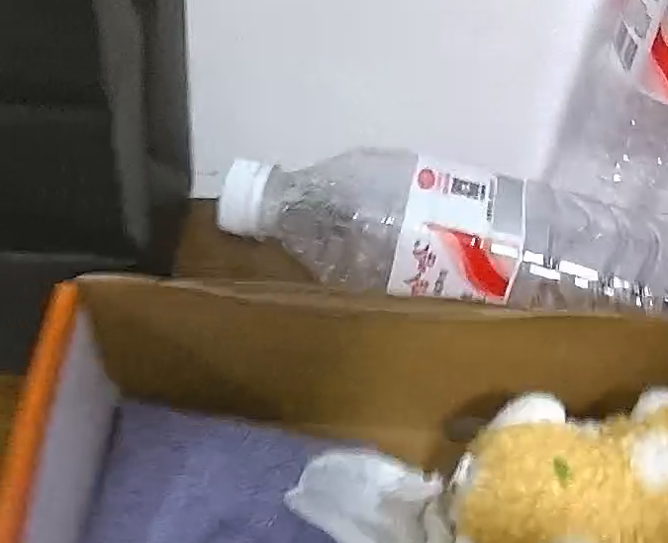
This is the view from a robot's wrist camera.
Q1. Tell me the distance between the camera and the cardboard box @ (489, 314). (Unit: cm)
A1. 23.1 centimeters

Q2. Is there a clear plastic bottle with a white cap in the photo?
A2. Yes, a clear plastic bottle with a white cap is lying on its side.

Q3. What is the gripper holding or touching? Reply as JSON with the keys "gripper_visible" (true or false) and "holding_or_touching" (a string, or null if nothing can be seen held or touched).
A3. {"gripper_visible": false, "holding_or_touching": null}

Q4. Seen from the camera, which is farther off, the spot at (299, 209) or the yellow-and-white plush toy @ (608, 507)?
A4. the spot at (299, 209)

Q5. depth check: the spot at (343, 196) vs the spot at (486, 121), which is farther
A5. the spot at (486, 121)

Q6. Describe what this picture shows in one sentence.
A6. An open box with an orange edge holds a purple cloth-like lining, a crumpled white item and a fuzzy yellow-and-white toy, with clear plastic bottles with red and white labels behind it.

